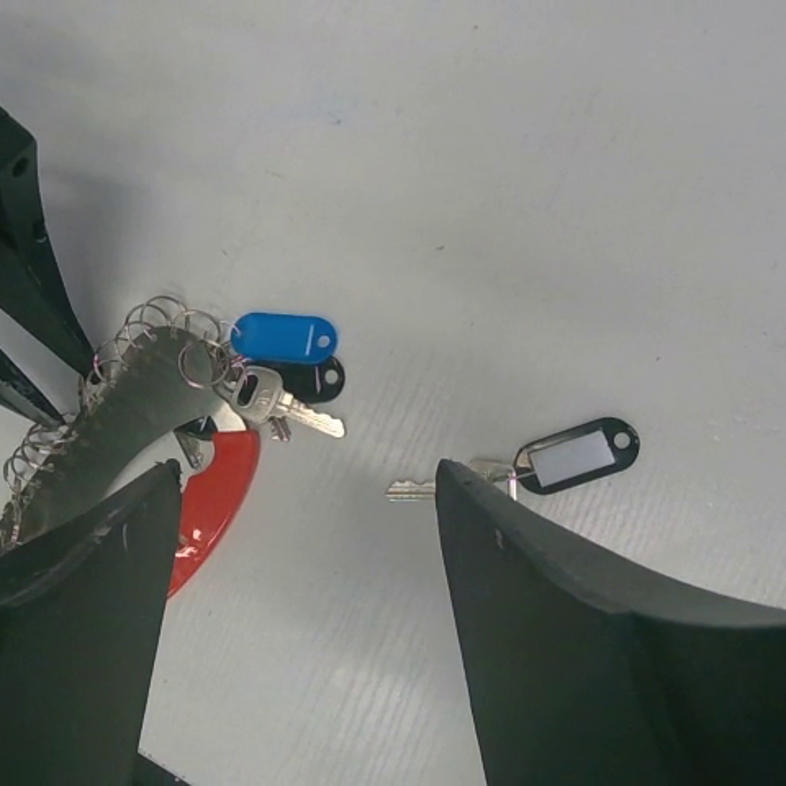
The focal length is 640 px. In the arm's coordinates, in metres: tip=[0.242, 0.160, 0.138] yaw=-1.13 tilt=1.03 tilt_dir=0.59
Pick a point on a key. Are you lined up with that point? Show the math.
Key: pixel (262, 400)
Spot straight below the gripper: (382, 479)
Error right in the picture ~ -0.053 m
Error up in the picture ~ 0.036 m
Picture right, in the arm's axes = (cos(yaw), sin(yaw)) = (cos(-1.13), sin(-1.13)) = (0.427, -0.904)
Picture up, in the arm's axes = (-sin(yaw), cos(yaw)) = (0.904, 0.427)
Move = error right * picture right + error up * picture up = -0.053 * (0.427, -0.904) + 0.036 * (0.904, 0.427) = (0.010, 0.063) m
Goal = tip + move = (0.242, 0.160) + (0.010, 0.063) = (0.252, 0.223) m
Length of the move = sqrt(0.010**2 + 0.063**2) = 0.064 m
Lined up (within 0.02 m)? 0.064 >= 0.02, so no
